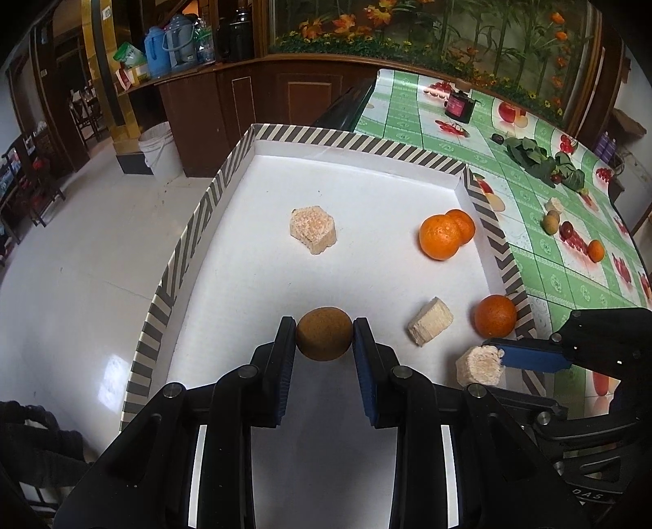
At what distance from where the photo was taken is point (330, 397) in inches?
4.81

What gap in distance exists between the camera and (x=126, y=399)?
72 millimetres

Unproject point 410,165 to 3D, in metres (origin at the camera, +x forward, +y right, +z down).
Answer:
(0.225, 0.087, -0.101)

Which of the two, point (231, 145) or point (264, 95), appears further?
point (231, 145)

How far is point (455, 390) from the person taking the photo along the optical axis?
0.231 ft

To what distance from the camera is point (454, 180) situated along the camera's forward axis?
0.756 ft

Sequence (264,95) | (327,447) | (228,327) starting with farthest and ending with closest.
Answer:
(264,95) → (228,327) → (327,447)

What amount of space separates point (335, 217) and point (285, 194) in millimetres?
48

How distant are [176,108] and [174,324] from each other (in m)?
1.49

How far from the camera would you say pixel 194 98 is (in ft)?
3.21

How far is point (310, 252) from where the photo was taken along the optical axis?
173 millimetres

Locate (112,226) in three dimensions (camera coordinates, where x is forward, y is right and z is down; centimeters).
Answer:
(120.8, -138.9, -26.6)

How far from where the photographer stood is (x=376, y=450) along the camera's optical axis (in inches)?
4.18

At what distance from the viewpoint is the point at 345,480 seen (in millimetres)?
96

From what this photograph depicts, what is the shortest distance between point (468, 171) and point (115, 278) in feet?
4.89

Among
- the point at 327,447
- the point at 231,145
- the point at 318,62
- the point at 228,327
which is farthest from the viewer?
the point at 231,145

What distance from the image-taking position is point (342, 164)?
233 millimetres

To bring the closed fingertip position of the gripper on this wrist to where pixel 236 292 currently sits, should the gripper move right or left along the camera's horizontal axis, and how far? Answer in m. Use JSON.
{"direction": "left", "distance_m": 0.054}

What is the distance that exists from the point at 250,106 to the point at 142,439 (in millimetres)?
1458

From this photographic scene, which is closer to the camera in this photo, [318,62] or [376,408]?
[376,408]

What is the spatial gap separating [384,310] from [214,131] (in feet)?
4.68

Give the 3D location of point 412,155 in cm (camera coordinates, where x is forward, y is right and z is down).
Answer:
(21.9, 8.8, -10.9)

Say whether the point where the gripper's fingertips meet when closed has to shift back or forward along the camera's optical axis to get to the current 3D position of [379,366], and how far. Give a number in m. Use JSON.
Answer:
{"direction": "back", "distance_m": 0.047}

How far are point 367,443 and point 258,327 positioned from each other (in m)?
0.09

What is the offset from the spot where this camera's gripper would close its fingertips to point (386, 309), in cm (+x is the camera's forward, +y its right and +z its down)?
(2.4, 4.1, -0.8)

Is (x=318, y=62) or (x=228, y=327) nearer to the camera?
(x=228, y=327)

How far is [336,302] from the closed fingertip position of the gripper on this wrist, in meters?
0.03
